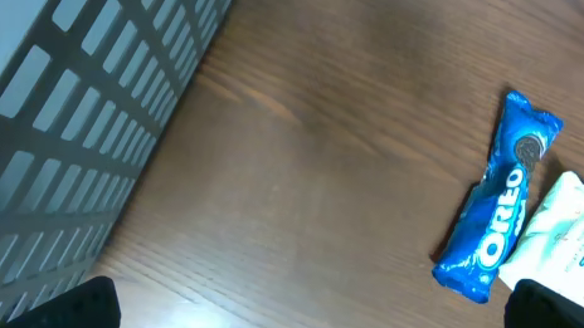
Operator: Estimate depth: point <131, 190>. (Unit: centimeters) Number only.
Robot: 36.4
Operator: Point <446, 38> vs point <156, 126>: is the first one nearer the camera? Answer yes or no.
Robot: No
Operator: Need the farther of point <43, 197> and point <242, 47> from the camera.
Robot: point <242, 47>
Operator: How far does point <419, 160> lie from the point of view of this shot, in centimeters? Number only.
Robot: 38.2
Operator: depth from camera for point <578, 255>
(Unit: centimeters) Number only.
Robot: 33.9
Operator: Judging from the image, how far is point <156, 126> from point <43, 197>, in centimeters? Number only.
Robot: 13.7
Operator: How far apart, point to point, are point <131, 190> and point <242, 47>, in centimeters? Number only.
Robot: 16.5
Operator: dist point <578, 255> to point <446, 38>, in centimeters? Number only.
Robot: 23.3
